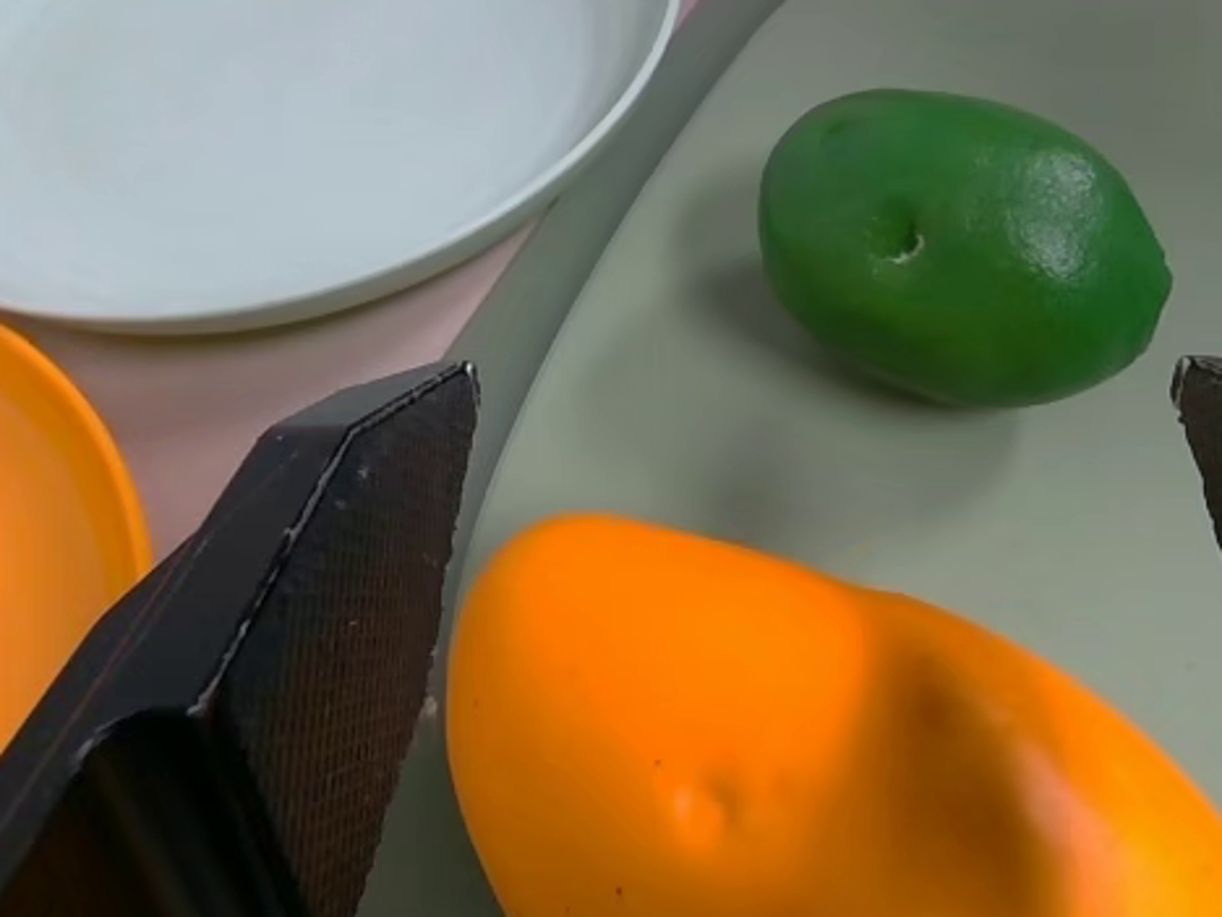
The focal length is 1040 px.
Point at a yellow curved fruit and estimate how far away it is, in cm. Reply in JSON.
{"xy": [703, 732], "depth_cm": 10.2}
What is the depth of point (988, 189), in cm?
15.2
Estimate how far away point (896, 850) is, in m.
0.097
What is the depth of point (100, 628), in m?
0.062
